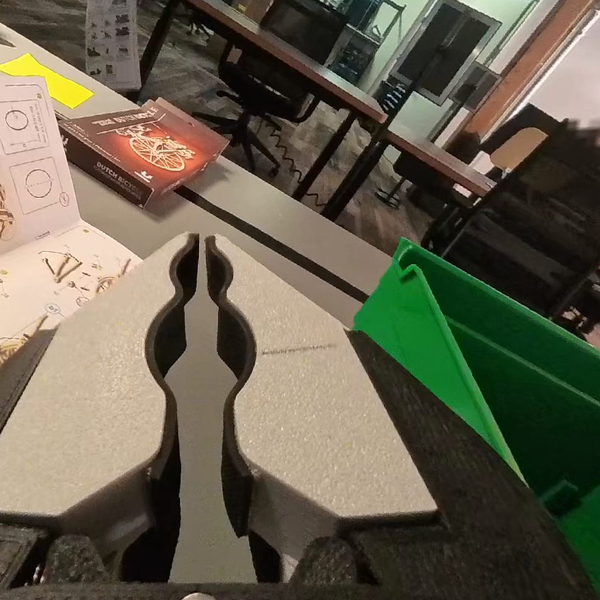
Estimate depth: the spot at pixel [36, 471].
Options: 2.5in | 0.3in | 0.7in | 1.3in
2.5in
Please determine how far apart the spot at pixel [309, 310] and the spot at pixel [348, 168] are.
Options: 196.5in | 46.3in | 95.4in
196.5in
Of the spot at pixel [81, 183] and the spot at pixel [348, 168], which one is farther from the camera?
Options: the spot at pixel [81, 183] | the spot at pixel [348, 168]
the spot at pixel [348, 168]
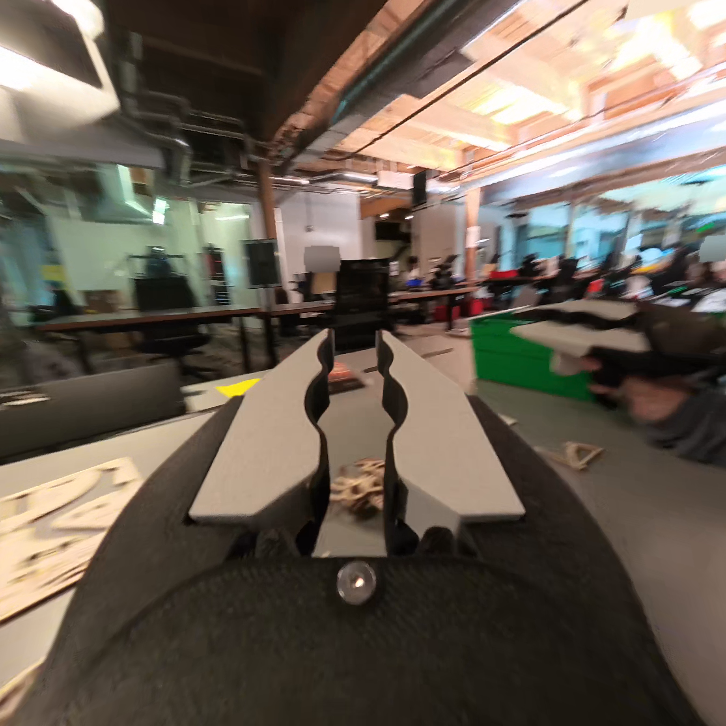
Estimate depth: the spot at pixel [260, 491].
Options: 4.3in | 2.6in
2.6in
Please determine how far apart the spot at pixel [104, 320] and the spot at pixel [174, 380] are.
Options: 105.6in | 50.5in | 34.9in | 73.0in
73.0in
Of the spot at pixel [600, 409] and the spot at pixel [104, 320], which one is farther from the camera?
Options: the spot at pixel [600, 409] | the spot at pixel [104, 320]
the spot at pixel [104, 320]
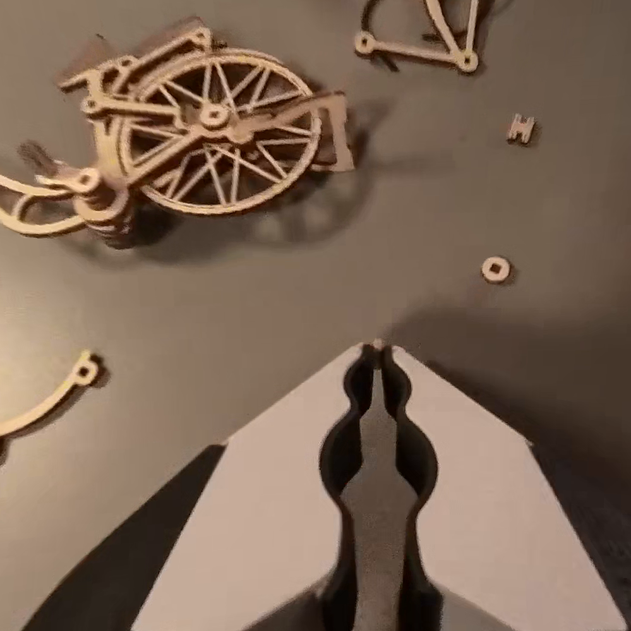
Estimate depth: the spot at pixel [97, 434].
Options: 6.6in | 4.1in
6.6in
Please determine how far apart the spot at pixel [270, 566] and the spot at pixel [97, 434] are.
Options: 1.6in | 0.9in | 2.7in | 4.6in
4.6in
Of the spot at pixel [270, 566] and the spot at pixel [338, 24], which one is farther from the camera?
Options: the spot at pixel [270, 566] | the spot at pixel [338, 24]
the spot at pixel [338, 24]
